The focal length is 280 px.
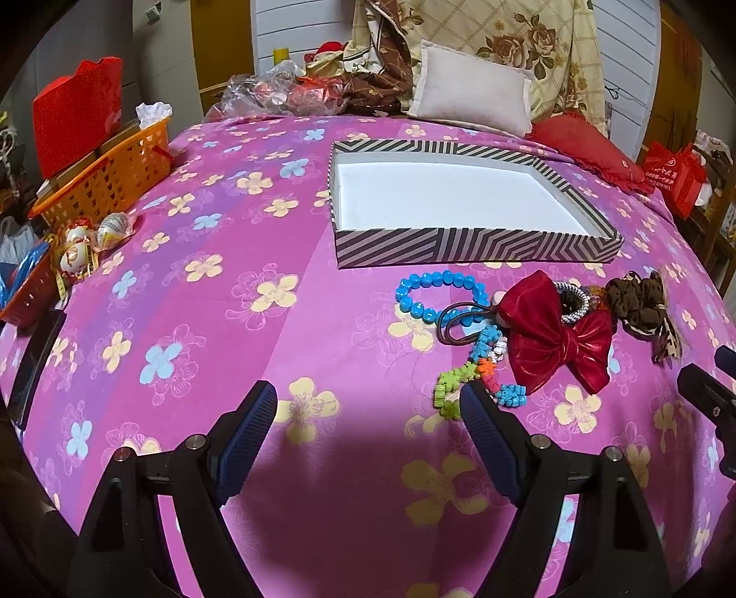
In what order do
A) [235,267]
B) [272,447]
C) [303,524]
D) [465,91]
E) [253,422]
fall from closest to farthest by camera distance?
[253,422]
[303,524]
[272,447]
[235,267]
[465,91]

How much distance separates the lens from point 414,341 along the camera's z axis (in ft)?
0.60

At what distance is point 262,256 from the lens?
0.24m

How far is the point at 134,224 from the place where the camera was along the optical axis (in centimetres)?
28.7

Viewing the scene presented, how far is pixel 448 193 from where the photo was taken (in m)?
0.31

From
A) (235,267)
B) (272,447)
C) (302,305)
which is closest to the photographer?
(272,447)

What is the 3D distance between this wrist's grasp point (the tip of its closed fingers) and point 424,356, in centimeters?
5.8

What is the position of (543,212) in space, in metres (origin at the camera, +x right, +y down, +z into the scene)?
(0.228, -0.125, 0.302)

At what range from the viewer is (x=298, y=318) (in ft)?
0.64

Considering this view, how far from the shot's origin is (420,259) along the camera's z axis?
0.735 ft

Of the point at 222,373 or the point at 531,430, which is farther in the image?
the point at 222,373

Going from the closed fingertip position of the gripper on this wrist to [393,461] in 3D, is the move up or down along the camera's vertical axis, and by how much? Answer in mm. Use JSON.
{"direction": "down", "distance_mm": 46}

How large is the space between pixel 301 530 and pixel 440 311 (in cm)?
16.3

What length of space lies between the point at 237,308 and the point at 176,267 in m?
0.11

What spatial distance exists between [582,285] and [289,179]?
367 millimetres

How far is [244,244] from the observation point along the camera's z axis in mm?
251

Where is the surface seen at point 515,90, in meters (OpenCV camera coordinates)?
(0.499, -0.740, 0.646)

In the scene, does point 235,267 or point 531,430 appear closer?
point 531,430

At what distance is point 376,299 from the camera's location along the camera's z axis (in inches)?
8.13

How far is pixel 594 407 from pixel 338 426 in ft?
0.58

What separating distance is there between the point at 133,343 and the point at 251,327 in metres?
0.12

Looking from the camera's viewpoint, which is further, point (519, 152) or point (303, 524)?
point (519, 152)

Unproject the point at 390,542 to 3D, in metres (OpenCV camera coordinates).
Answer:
(0.011, 0.116, 0.106)

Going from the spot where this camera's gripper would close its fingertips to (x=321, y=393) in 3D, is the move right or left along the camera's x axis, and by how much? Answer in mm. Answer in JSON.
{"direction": "left", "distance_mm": 27}

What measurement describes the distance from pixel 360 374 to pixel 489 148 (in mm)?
389

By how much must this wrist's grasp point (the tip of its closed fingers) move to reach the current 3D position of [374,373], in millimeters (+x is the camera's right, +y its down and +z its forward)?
(4, 4, 38)

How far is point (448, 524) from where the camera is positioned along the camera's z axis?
0.362ft
